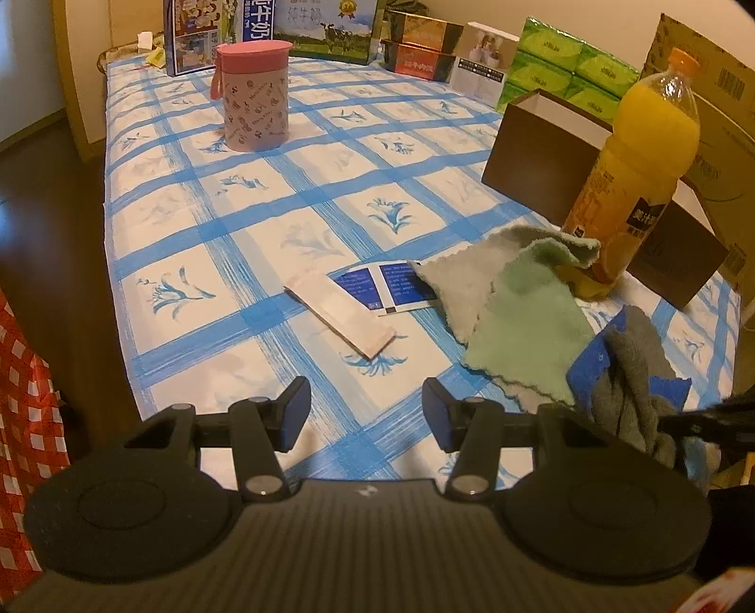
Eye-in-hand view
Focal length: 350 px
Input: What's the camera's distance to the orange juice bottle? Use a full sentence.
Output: The orange juice bottle appears at a camera distance of 0.225 meters.
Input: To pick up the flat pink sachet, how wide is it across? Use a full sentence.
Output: To fit around the flat pink sachet, the fingers should spread 0.029 meters.
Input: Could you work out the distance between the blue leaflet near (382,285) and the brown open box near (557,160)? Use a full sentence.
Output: The 3D distance between the blue leaflet and the brown open box comes to 0.270 meters.
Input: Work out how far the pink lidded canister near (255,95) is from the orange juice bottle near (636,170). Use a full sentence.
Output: The orange juice bottle lies at a distance from the pink lidded canister of about 0.414 meters.
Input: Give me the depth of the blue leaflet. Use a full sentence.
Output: In this image, the depth of the blue leaflet is roughly 0.287 meters.
